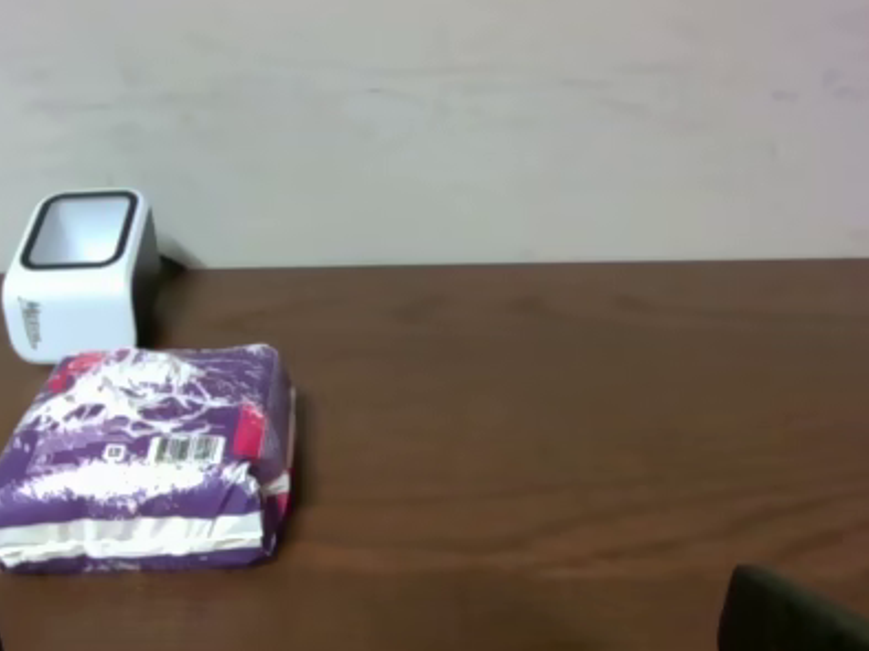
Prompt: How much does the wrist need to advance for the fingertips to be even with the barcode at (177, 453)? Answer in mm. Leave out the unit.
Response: 196

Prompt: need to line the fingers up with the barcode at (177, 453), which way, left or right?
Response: left

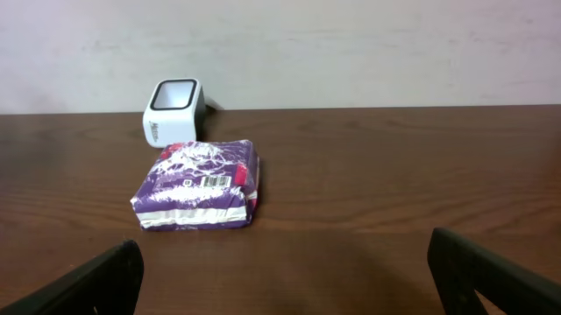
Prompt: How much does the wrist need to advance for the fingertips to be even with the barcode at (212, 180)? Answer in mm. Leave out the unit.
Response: 200

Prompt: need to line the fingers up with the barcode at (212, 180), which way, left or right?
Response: left

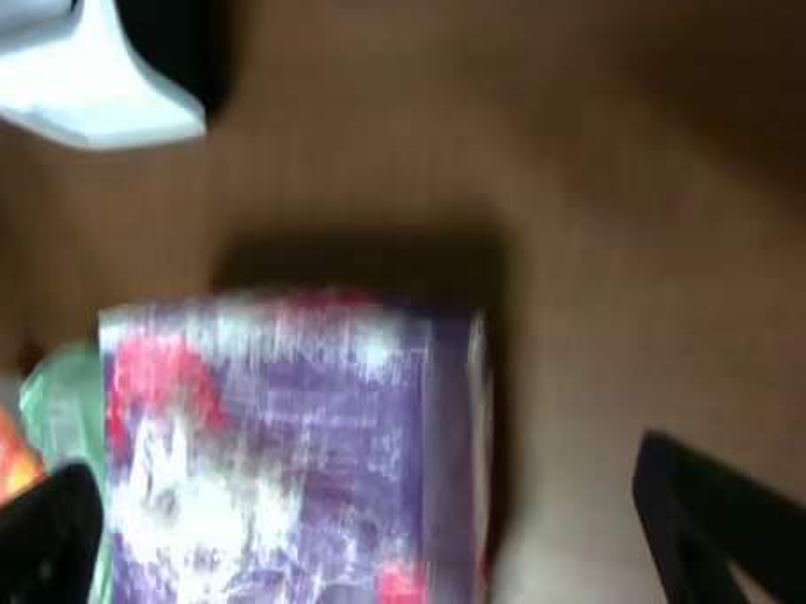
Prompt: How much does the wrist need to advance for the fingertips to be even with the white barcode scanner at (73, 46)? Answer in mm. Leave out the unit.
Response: 135

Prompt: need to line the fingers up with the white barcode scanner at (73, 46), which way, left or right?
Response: left

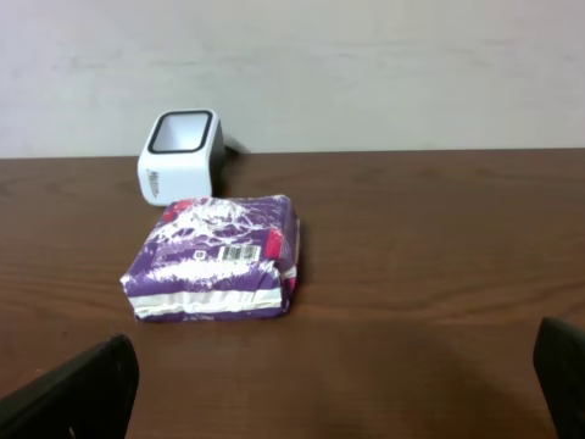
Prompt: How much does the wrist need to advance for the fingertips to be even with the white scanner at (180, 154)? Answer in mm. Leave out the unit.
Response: 389

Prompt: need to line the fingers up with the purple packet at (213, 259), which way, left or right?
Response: left

